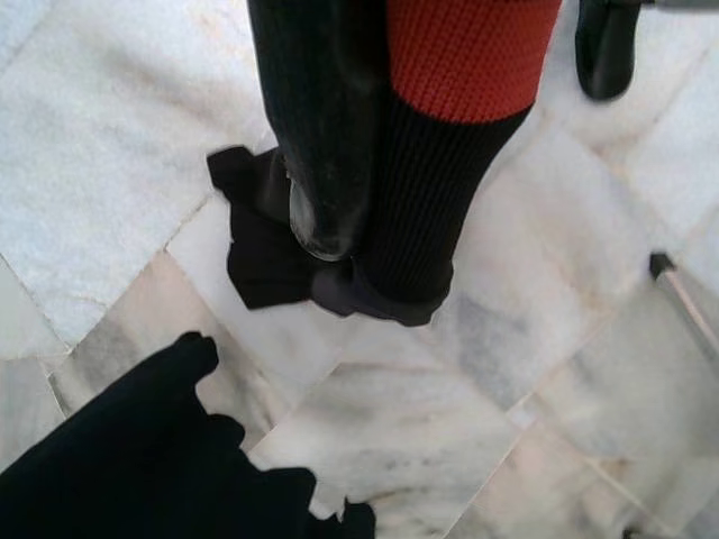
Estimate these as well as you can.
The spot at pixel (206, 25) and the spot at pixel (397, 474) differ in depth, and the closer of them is the spot at pixel (206, 25).
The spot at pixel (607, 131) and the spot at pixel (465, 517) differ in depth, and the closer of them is the spot at pixel (607, 131).
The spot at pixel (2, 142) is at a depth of sixty-two centimetres.
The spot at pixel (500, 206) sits sixty-two centimetres from the camera.
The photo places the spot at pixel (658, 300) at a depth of sixty-three centimetres.
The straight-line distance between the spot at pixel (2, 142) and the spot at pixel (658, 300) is ninety-six centimetres.
